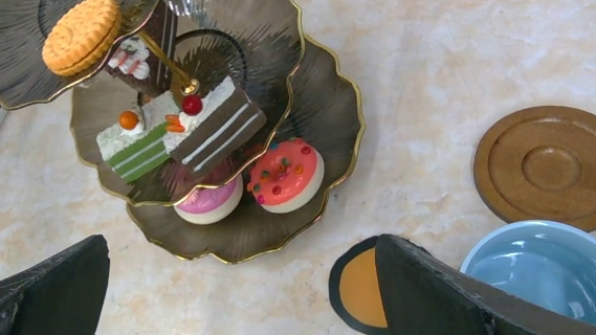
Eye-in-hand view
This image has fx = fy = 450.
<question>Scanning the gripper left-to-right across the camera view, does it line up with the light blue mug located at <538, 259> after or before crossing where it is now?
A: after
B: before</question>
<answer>A</answer>
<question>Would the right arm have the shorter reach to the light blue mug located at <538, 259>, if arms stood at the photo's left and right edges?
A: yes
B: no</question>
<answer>A</answer>
